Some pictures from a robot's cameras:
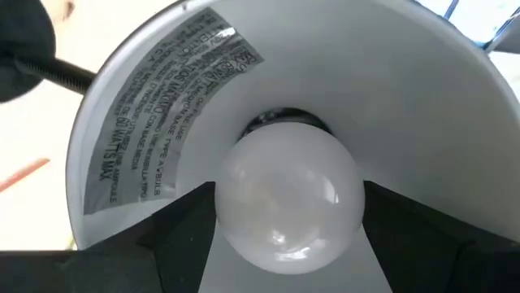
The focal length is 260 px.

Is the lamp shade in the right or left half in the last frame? Left.
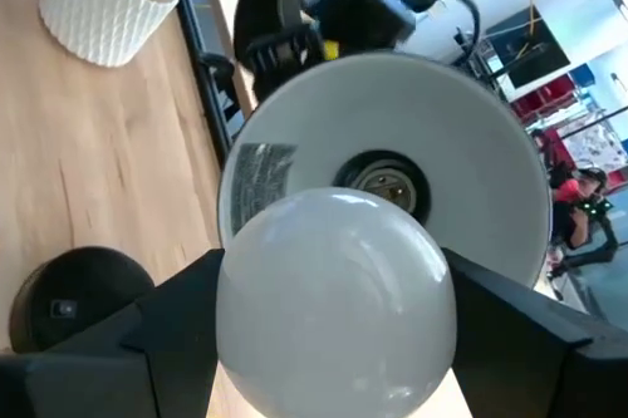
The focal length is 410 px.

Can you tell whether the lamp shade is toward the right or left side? Right.
